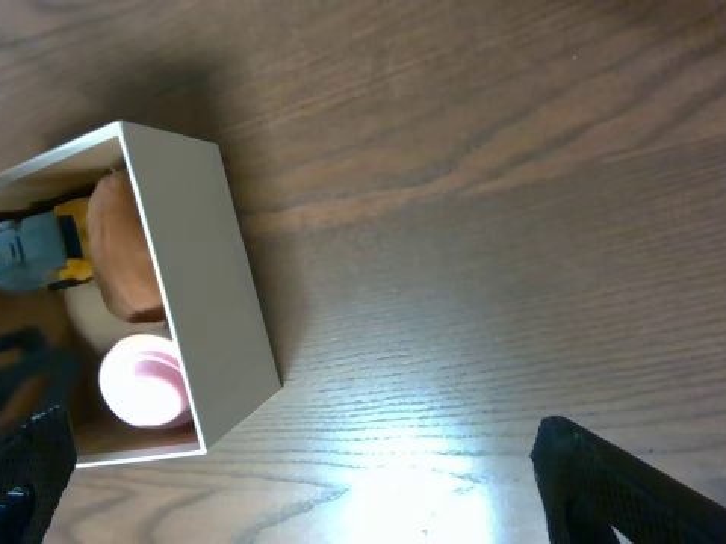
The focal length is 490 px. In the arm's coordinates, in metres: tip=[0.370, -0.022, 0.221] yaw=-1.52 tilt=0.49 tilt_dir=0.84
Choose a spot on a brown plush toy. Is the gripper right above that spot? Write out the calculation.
Brown plush toy: pixel (124, 269)
Where the gripper would land: (433, 292)
Offset right in the picture ~ -0.177 m
Offset up in the picture ~ 0.015 m
Picture right, in the arm's axes = (cos(yaw), sin(yaw)) = (cos(-1.52), sin(-1.52)) = (0.051, -0.999)
Picture up, in the arm's axes = (-sin(yaw), cos(yaw)) = (0.999, 0.051)
Move = offset right * picture right + offset up * picture up = -0.177 * (0.051, -0.999) + 0.015 * (0.999, 0.051) = (0.006, 0.178) m
Goal = tip + move = (0.370, -0.022) + (0.006, 0.178) = (0.376, 0.156) m
Distance to move = sqrt(0.006**2 + 0.178**2) = 0.178 m
Lined up (within 0.02 m)? 0.178 >= 0.02, so no
